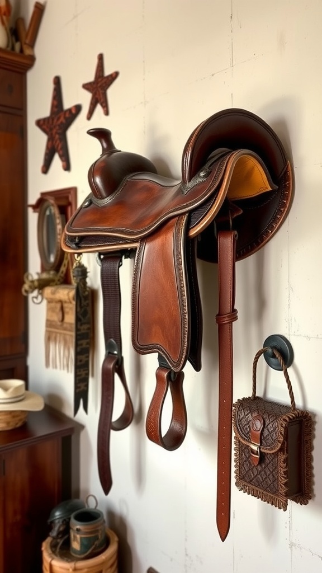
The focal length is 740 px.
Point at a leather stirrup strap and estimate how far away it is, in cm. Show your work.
Position in the image: (225, 373)
Opposite edges: (223, 540), (227, 231)
Span in pixels = √((227 − 223)² + (540 − 231)²) = 309 px
Real span ≈ 58.4 cm
Depth = focal length × real span ÷ span in pixels = 740 × 58.4 ÷ 309 = 139.9 cm
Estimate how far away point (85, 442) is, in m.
2.054
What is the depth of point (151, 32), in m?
1.725
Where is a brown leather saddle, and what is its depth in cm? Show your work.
Position in the image: (169, 253)
Opposite edges: (107, 491), (207, 119)
Span in pixels = √((207 − 107)² + (491 − 119)²) = 385 px
Real span ≈ 75.0 cm
Depth = focal length × real span ÷ span in pixels = 740 × 75.0 ÷ 385 = 144.2 cm
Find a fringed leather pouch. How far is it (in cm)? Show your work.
Position in the image: (273, 446)
Opposite edges: (259, 351), (284, 510)
Span in pixels = √((284 − 259)² + (510 − 351)²) = 161 px
Real span ≈ 30.6 cm
Depth = focal length × real span ÷ span in pixels = 740 × 30.6 ÷ 161 = 140.6 cm
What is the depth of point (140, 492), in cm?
183.0
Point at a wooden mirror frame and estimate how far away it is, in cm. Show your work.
Position in the image: (60, 208)
Opposite edges: (56, 189), (65, 283)
Span in pixels = √((65 − 56)² + (283 − 189)²) = 94 px
Real span ≈ 26.6 cm
Depth = focal length × real span ÷ span in pixels = 740 × 26.6 ÷ 94 = 209.4 cm
